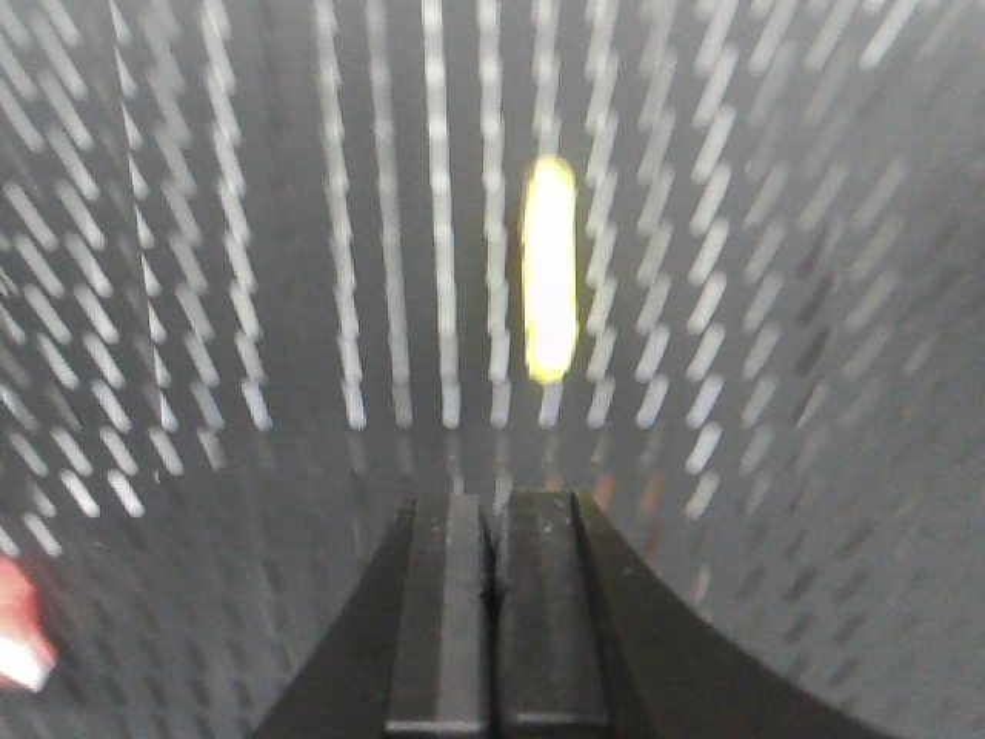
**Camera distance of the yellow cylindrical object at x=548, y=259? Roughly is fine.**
About 23cm

